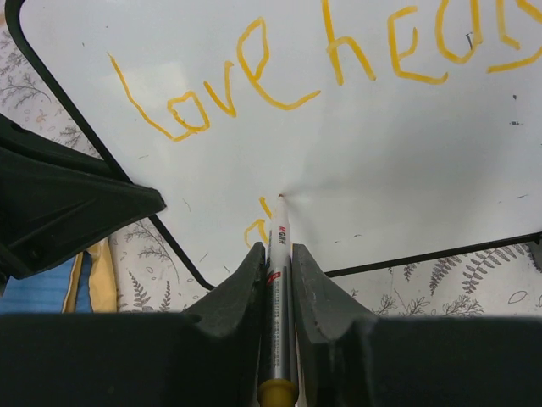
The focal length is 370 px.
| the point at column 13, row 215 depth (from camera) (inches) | 8 |
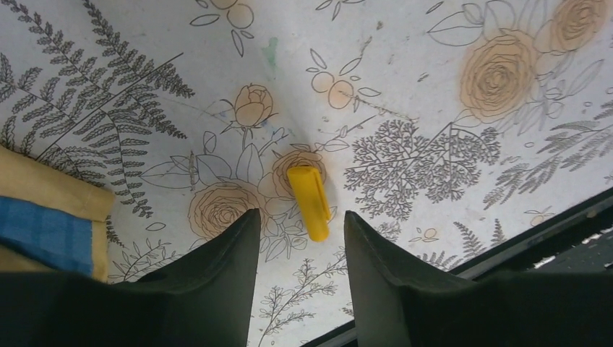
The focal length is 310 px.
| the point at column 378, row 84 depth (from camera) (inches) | 5 |
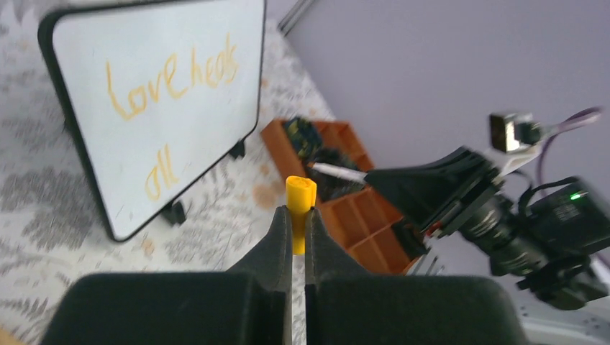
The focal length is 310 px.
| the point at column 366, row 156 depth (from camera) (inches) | 28 |
